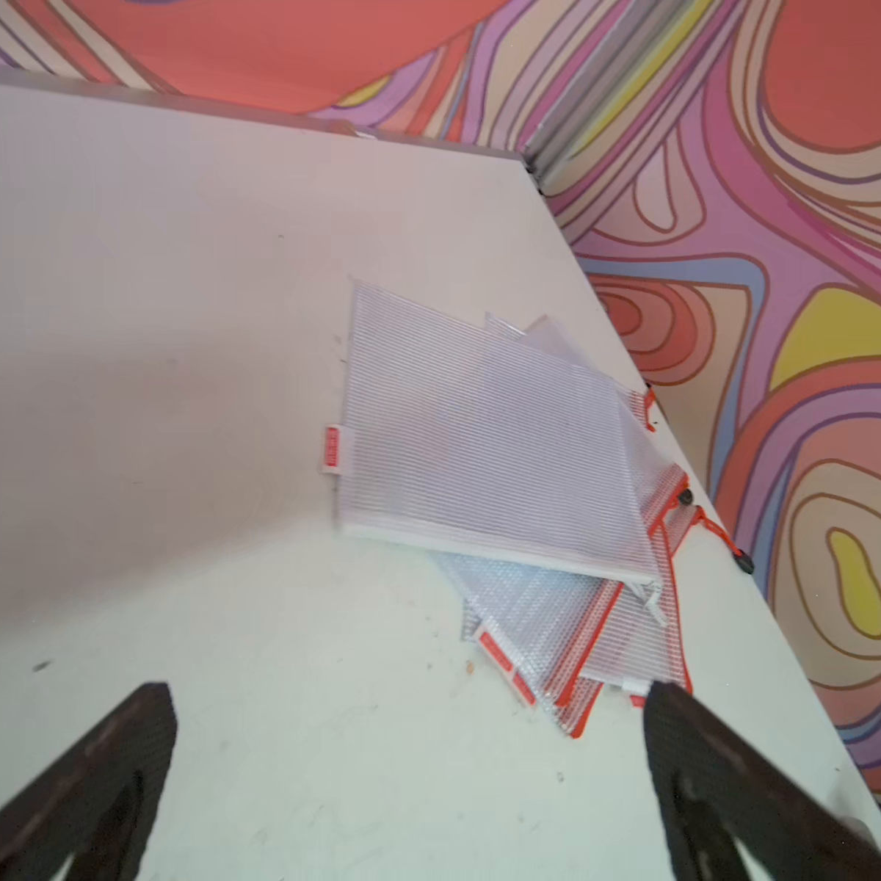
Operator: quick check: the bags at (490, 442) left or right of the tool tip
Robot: right
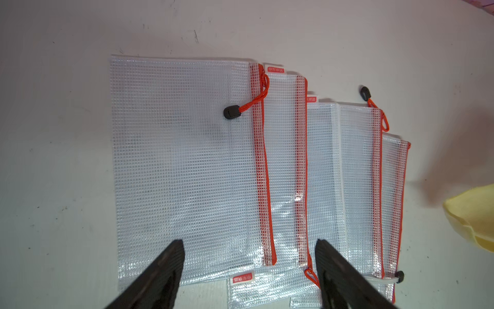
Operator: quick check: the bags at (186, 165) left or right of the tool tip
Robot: left
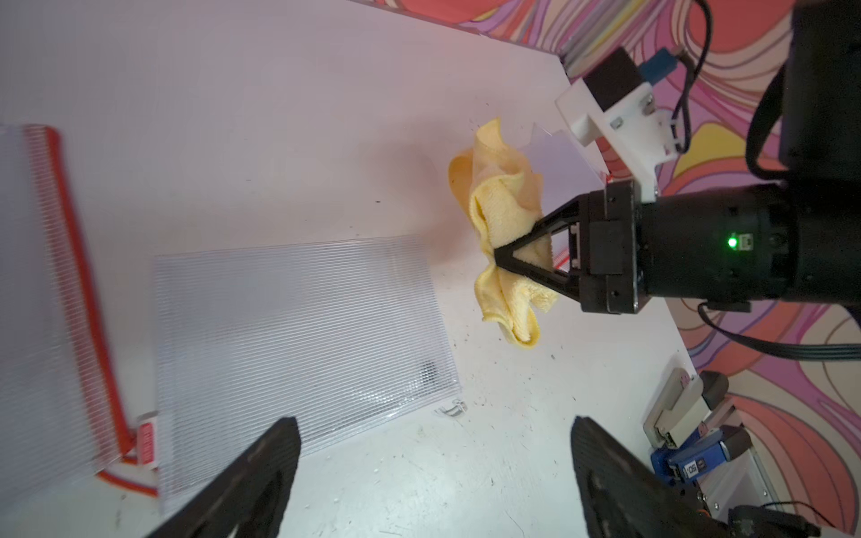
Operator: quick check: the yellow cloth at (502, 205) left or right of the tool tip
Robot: right
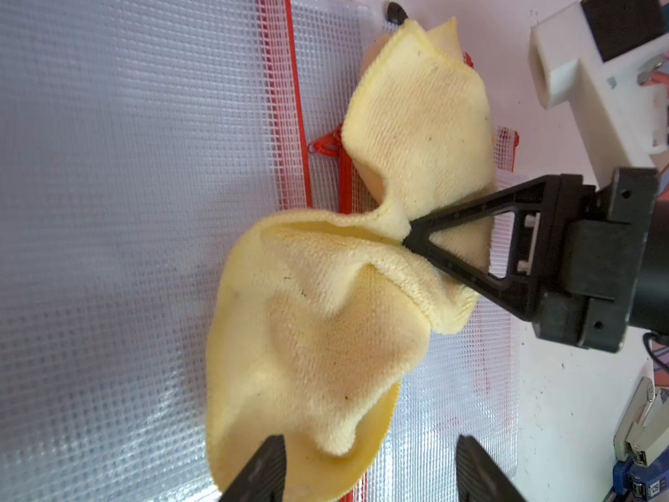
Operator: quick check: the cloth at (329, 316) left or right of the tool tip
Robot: left
